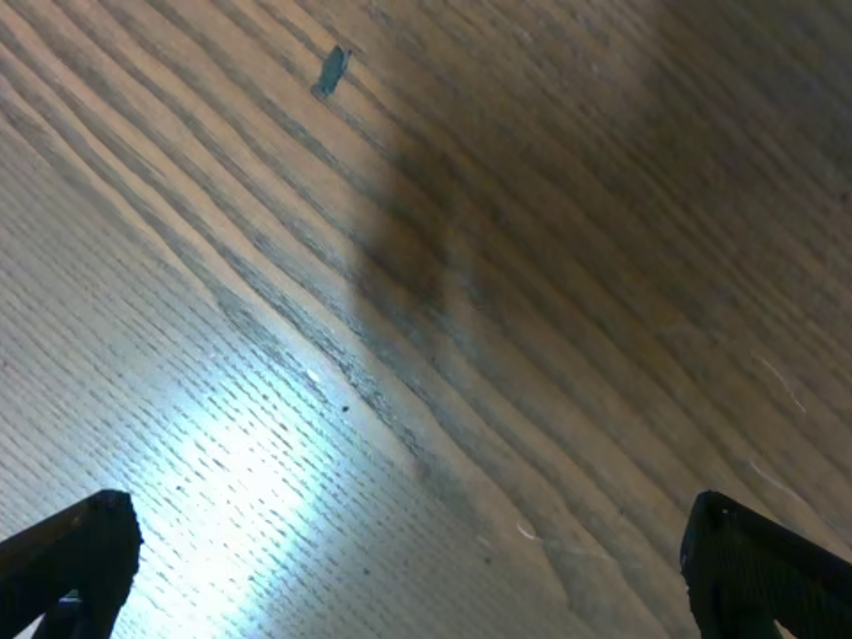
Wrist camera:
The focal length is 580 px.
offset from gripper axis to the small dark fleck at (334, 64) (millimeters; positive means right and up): -18, 66
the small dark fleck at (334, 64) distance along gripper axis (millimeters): 108
